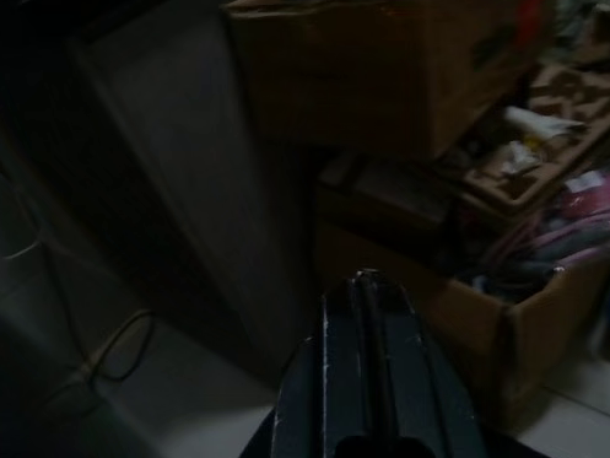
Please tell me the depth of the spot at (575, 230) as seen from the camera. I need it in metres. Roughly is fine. 0.68
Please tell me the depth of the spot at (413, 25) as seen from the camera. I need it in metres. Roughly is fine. 0.49
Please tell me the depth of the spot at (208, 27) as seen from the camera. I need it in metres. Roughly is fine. 0.63
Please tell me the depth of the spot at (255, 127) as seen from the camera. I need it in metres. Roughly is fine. 0.75
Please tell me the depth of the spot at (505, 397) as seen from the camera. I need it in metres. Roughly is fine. 0.79
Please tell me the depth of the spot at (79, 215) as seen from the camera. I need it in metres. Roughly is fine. 0.97
